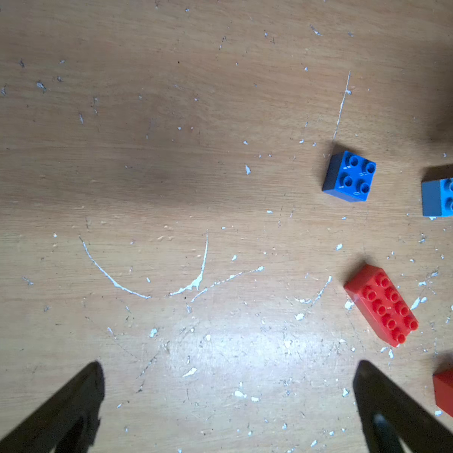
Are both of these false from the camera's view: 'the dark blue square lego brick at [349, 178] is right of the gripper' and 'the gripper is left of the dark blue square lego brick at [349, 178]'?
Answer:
No
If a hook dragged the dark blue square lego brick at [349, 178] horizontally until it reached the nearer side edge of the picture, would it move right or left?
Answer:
Right
